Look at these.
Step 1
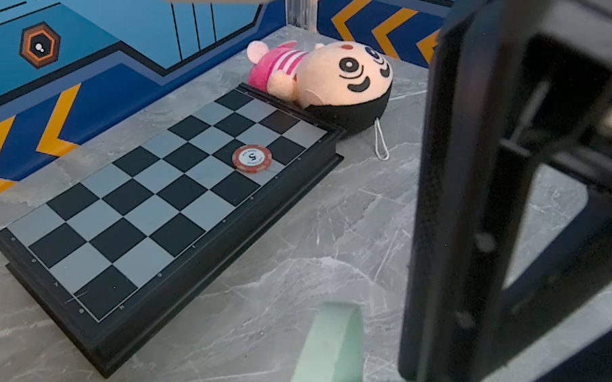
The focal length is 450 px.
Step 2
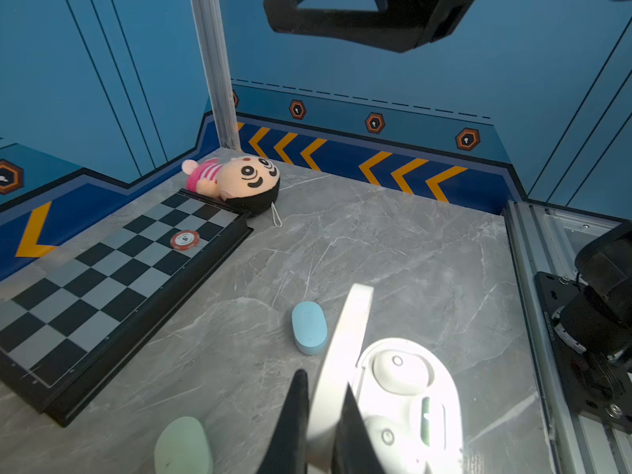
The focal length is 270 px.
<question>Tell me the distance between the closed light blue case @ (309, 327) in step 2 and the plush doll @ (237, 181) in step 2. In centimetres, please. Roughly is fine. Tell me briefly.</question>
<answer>It comes to 26 cm.</answer>
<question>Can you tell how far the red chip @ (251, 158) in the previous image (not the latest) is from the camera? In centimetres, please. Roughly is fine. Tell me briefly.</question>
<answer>Roughly 46 cm.</answer>
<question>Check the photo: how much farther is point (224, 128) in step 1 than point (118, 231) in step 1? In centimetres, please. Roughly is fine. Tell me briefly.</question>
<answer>It's 11 cm deeper.</answer>
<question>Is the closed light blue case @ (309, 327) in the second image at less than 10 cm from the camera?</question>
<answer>no</answer>
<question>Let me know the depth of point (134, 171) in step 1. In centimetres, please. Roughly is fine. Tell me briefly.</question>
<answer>Depth: 44 cm.</answer>
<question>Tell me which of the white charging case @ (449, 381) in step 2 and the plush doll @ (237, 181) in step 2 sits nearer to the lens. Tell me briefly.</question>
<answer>The white charging case is the nearer one.</answer>
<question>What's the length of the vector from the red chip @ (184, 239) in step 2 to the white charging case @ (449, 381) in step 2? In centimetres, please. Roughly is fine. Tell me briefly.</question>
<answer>Best guess: 39 cm.</answer>
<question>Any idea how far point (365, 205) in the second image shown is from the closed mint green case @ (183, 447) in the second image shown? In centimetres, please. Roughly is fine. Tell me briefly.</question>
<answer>About 44 cm apart.</answer>
